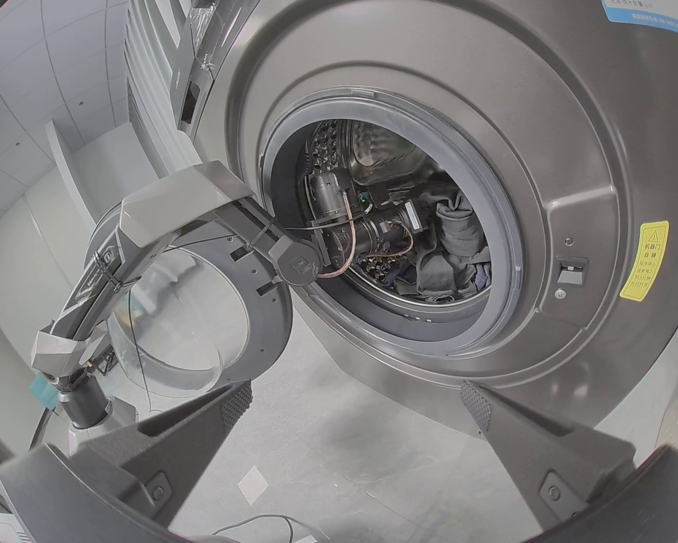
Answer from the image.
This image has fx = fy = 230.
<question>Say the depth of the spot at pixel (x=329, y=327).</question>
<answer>449 millimetres</answer>
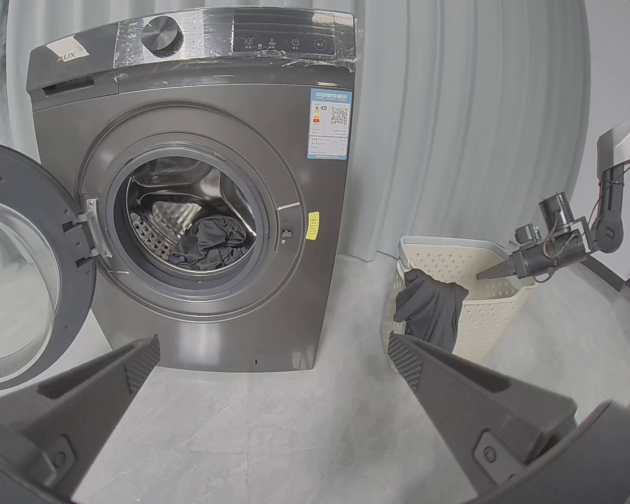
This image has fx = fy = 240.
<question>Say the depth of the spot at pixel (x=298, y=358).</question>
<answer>649 millimetres</answer>
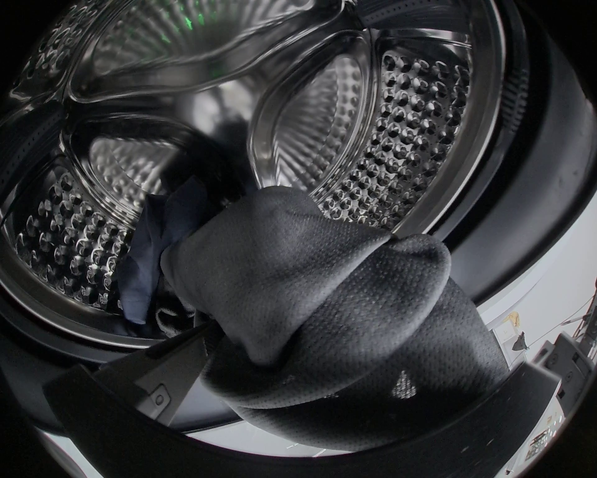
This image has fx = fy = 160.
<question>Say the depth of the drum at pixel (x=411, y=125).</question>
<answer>183 millimetres</answer>
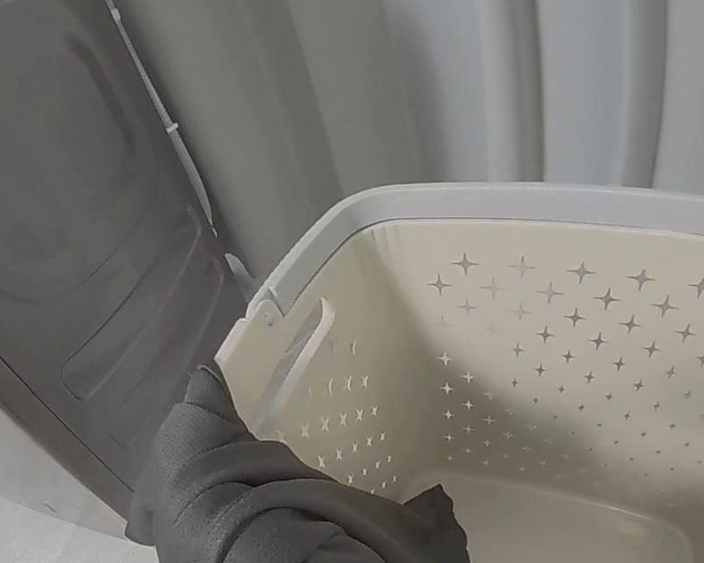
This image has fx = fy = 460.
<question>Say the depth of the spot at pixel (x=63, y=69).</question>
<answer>374 millimetres</answer>
